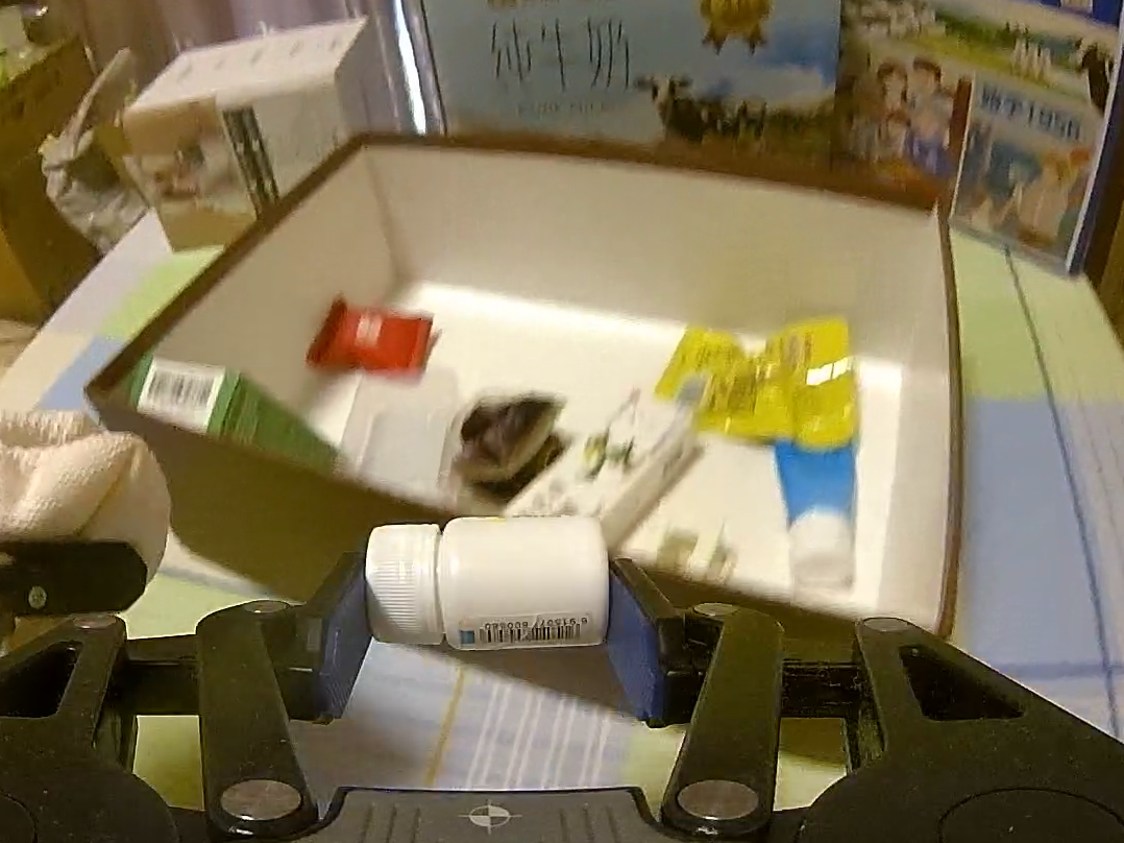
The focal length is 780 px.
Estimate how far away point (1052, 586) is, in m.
0.291
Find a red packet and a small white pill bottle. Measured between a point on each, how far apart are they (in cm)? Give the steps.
Red packet: at (360, 337), depth ≈ 45.9 cm
Small white pill bottle: at (469, 581), depth ≈ 13.0 cm
Gap in the image plane ≈ 9.7 cm
Depth gap = 45.9 - 13.0 = 32.9 cm
Distance = sqrt(gap in the image plane^2 + depth gap^2) = sqrt(9.7^2 + 32.9^2) = 34.3 cm
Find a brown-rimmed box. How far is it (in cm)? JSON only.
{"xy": [562, 266], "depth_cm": 46.4}
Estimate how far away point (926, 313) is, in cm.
34.3
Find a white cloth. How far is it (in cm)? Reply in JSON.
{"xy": [11, 474], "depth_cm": 16.4}
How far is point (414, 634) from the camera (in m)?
0.131
